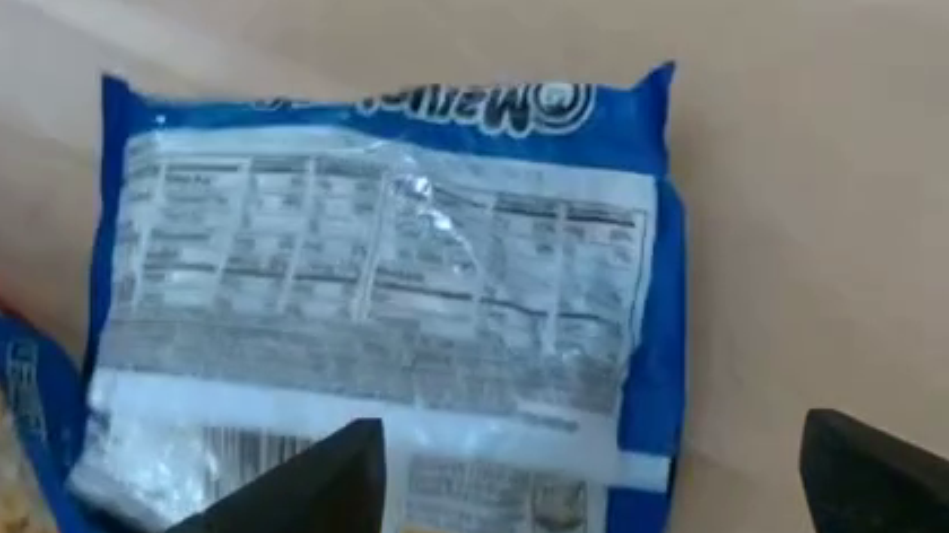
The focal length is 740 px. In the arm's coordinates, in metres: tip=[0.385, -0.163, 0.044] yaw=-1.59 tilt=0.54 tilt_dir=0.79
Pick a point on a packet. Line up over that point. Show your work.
Packet: at (394, 258)
Where the gripper would land: (657, 425)
Offset right in the image ≈ -0.050 m
Offset up in the image ≈ 0.033 m
Image right, in the arm's axes = (cos(yaw), sin(yaw)) = (cos(-1.59), sin(-1.59)) = (-0.019, -1.000)
Image up, in the arm's axes = (-sin(yaw), cos(yaw)) = (1.000, -0.019)
Move = offset right · image right + offset up · image up = -0.050 · (-0.019, -1.000) + 0.033 · (1.000, -0.019) = (0.034, 0.049) m
New position = tip + move = (0.385, -0.163) + (0.034, 0.049) = (0.419, -0.114) m
Distance to move = √(0.034² + 0.049²) = 0.060 m
Lined up before the move (within 0.02 m)? 0.060 ≥ 0.02, so no
